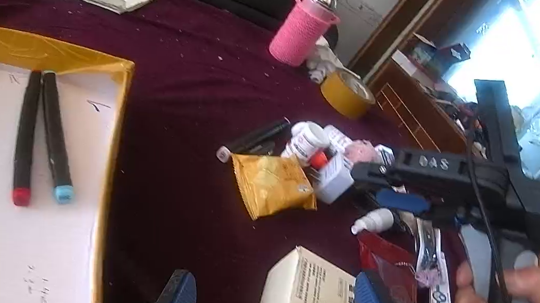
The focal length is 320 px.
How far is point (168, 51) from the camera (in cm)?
38.9
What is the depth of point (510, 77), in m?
1.074
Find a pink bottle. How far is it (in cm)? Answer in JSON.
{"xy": [312, 16], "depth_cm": 52.7}
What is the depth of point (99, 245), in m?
0.139
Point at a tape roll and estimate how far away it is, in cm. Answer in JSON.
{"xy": [343, 90], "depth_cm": 56.6}
